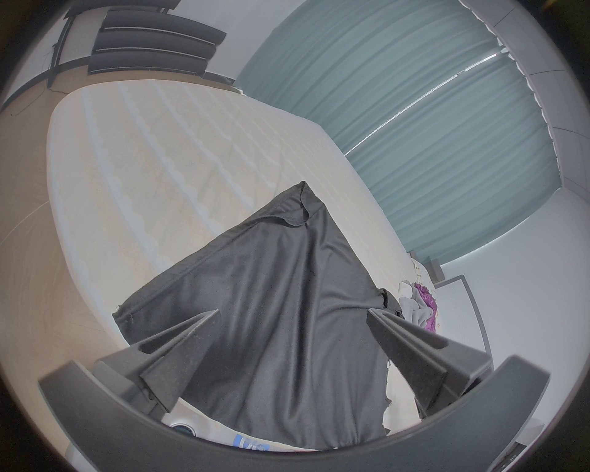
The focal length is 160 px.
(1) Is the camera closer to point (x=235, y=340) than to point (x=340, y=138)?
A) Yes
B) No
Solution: A)
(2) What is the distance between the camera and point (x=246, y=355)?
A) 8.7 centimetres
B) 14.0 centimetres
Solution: B)
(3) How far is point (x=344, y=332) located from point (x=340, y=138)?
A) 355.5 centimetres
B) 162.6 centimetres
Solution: B)
